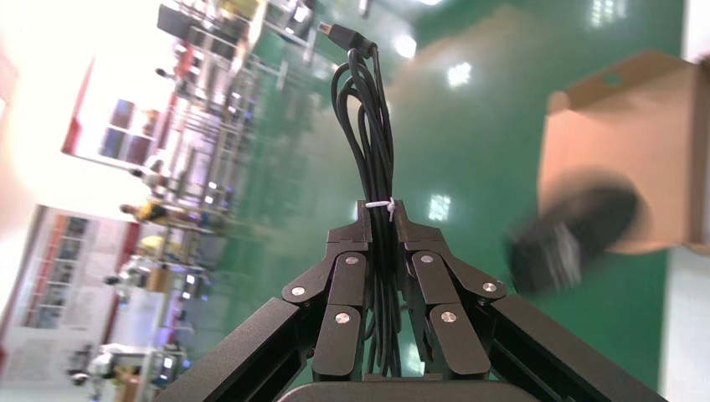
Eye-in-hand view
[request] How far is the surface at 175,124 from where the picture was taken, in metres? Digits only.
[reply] 4.72
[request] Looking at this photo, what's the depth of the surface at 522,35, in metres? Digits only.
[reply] 0.78
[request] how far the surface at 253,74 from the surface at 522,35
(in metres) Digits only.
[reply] 4.10
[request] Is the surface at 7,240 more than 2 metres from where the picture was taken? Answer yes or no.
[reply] yes
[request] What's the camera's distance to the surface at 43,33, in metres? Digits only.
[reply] 4.41
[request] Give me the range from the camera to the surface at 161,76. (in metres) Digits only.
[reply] 4.77
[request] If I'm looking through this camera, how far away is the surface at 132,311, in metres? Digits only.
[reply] 4.28
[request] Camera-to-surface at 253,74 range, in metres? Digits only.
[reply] 4.36
